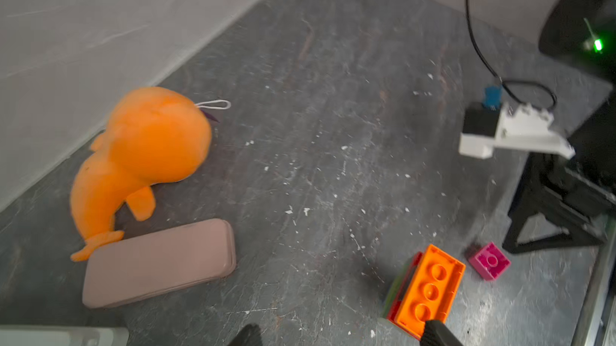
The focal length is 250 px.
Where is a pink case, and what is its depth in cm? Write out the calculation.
Position in the image: (159, 263)
Edge pixels: (149, 233), (164, 293)
Size in the image = √((164 − 149)² + (293 − 233)²) = 62 px
Physical size ≈ 7.1 cm
Depth = focal length × physical size / size in the image = 250 × 7.1 / 62 = 28.6 cm
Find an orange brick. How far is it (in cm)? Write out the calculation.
Position in the image: (429, 289)
Edge pixels: (412, 335), (449, 255)
Size in the image = √((449 − 412)² + (335 − 255)²) = 88 px
Physical size ≈ 6.5 cm
Depth = focal length × physical size / size in the image = 250 × 6.5 / 88 = 18.5 cm
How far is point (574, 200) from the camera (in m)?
0.203
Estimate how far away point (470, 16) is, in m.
0.507
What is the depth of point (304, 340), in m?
0.292
